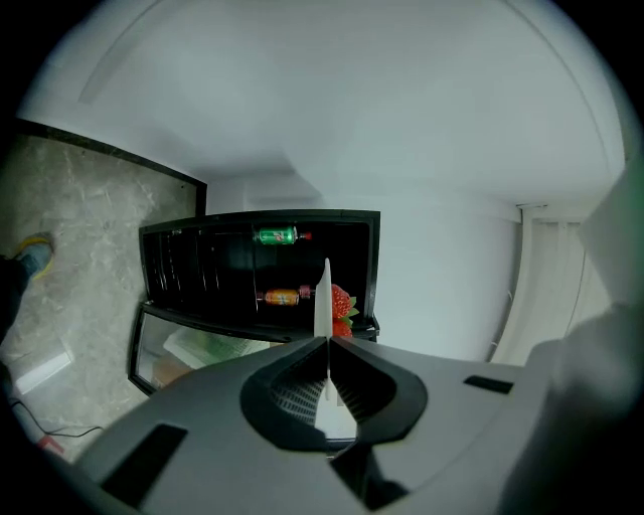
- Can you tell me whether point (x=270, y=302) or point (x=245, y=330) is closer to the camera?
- point (x=245, y=330)
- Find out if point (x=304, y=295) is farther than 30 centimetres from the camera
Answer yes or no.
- yes
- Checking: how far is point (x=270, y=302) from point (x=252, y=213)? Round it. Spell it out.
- thirty-one centimetres
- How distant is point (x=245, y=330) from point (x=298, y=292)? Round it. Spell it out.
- twenty-three centimetres
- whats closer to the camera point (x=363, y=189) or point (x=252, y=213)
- point (x=252, y=213)
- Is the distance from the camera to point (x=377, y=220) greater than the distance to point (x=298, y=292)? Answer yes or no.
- no
